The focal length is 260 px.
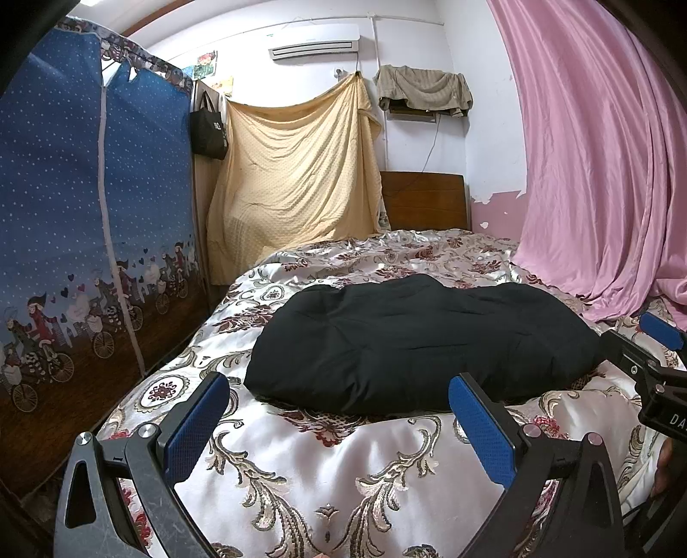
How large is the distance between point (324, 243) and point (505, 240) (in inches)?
40.34

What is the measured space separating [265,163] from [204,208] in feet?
1.68

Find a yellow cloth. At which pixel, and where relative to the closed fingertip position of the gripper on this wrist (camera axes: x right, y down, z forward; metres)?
(296, 172), offset (-0.276, -0.853, 1.424)

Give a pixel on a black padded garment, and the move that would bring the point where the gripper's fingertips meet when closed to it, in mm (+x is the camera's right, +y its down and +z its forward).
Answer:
(412, 344), offset (80, 14, 149)

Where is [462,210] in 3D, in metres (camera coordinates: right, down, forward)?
(0.980, -0.712, 1.871)

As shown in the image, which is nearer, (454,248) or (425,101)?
(454,248)

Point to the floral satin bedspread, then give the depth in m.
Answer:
(335, 472), 0.152 m

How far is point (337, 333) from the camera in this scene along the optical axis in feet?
1.08

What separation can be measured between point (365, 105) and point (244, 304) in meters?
1.85

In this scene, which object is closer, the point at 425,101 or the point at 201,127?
the point at 201,127

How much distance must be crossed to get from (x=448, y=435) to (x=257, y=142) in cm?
192.7

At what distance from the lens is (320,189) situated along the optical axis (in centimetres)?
154.7

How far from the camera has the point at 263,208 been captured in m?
1.43

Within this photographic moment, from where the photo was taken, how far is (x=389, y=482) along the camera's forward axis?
14.8cm

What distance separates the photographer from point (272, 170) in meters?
1.55

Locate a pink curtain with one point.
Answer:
(601, 172)

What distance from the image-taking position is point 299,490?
134 millimetres

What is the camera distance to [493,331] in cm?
28.3

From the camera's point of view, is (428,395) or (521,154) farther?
(521,154)

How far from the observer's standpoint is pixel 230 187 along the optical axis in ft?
4.66

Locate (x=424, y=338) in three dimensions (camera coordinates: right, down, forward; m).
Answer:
(0.095, 0.044, 0.282)

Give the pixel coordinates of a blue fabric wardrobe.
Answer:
[86, 215]
